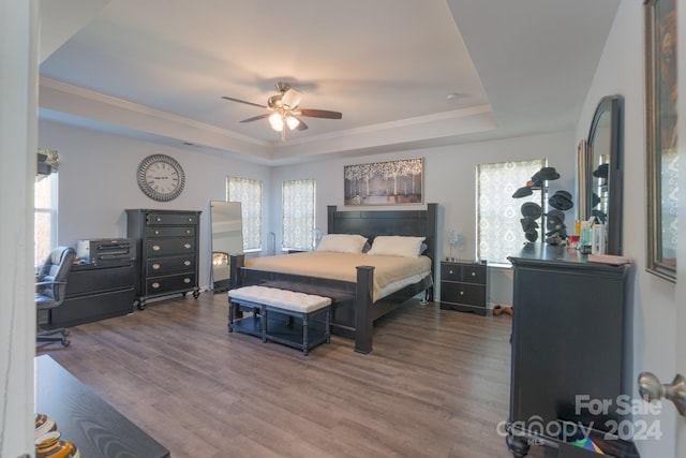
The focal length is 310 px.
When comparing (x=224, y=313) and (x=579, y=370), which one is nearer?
(x=579, y=370)

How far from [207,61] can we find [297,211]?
386 cm

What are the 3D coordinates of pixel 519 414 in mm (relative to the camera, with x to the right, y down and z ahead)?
(937, 986, 1672)

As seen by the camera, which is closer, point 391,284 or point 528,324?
point 528,324

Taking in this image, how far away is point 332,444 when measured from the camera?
182cm

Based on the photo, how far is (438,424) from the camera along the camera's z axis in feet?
6.57

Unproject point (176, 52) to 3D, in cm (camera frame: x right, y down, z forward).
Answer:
(-148, -157, 280)

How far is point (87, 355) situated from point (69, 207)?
215 centimetres

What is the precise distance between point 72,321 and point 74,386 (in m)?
3.38

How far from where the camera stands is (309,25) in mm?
2402

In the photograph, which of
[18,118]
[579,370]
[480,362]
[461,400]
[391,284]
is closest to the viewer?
[18,118]

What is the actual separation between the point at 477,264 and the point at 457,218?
82 cm

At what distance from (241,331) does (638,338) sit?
3332 mm

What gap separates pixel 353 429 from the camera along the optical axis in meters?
1.95

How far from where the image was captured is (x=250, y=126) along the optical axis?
16.3 feet

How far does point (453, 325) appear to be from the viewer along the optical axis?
12.7ft

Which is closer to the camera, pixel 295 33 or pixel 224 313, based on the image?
pixel 295 33

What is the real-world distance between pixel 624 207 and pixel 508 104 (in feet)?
6.64

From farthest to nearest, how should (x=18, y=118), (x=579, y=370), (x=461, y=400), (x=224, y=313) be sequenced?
(x=224, y=313) > (x=461, y=400) > (x=579, y=370) > (x=18, y=118)

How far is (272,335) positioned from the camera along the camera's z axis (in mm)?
3338

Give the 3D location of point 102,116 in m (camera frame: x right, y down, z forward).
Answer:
(-2.92, -1.37, 3.82)

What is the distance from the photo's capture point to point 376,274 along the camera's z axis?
3.36 metres

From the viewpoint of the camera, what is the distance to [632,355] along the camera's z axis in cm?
145
